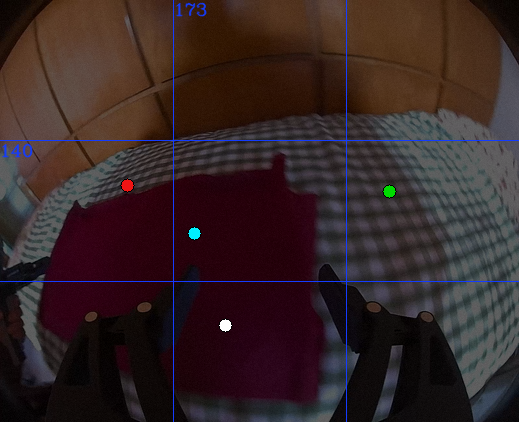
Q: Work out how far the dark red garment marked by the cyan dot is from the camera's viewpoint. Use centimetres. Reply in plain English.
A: The dark red garment marked by the cyan dot lies at roughly 23.0 centimeters from the camera.
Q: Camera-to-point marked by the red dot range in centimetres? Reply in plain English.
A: The picture puts the point marked by the red dot at a depth of 34.8 centimeters.
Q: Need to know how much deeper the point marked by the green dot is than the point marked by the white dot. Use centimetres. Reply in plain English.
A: Behind the point marked by the white dot, at a greater camera distance, sits the point marked by the green dot, by 8.0 centimeters.
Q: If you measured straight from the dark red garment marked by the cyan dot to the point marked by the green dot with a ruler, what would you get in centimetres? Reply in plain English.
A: The distance from the dark red garment marked by the cyan dot to the point marked by the green dot is 27.1 centimeters.
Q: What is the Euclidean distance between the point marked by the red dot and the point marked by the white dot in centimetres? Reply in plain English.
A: The direct distance between the point marked by the red dot and the point marked by the white dot works out to 34.7 centimeters.
